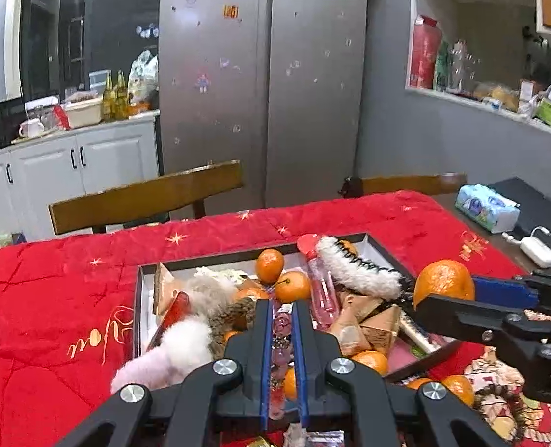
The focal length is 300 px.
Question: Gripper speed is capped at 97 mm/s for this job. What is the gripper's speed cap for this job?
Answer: 97 mm/s

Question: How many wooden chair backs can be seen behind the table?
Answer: Two wooden chair backs can be seen.

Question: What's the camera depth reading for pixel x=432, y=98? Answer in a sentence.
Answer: Measured from the camera, pixel x=432, y=98 is 97.4 cm away.

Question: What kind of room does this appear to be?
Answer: A home kitchen or dining area

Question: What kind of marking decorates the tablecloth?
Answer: Gold stars and other gold festive designs

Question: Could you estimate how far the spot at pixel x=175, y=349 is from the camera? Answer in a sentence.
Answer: The camera sees the spot at pixel x=175, y=349 at a depth of 20.4 cm.

